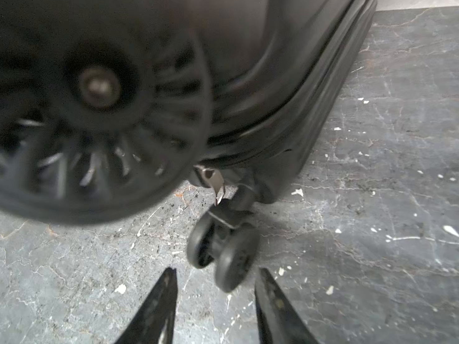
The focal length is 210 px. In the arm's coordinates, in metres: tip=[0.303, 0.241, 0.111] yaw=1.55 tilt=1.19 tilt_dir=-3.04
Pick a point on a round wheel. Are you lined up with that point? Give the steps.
Round wheel: at (234, 262)
Where the gripper would land if lowered straight down: (254, 308)
Error right in the image: about -0.003 m
Error up in the image: about 0.018 m
Image right, in the arm's axes = (cos(yaw), sin(yaw)) = (cos(1.55), sin(1.55)) = (0.021, 1.000)
Image up, in the arm's axes = (-sin(yaw), cos(yaw)) = (-1.000, 0.021)
Move = error right * image right + error up * image up = -0.003 * (0.021, 1.000) + 0.018 * (-1.000, 0.021) = (-0.018, -0.003) m
Target = tip + move = (0.303, 0.241) + (-0.018, -0.003) = (0.285, 0.238) m
Length of the move = sqrt((-0.018)^2 + (-0.003)^2) = 0.018 m
Lined up (within 0.02 m)? 0.018 < 0.02, so yes
